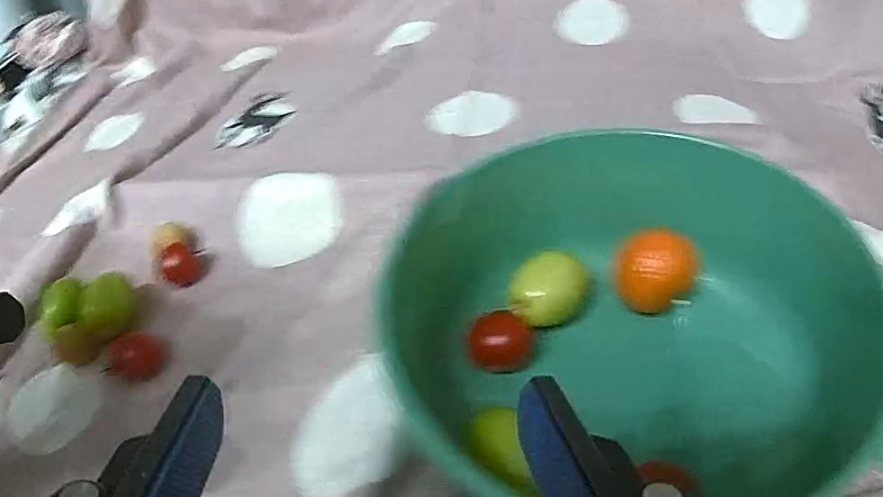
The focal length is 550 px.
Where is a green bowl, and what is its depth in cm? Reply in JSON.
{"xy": [770, 386], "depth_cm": 20.2}
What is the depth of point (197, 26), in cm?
68.4
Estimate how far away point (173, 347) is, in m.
0.307
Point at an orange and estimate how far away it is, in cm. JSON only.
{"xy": [655, 268], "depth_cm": 24.2}
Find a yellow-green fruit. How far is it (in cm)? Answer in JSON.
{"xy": [496, 447], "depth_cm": 19.3}
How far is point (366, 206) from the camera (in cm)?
34.4
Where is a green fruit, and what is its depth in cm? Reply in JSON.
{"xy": [551, 284], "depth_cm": 25.1}
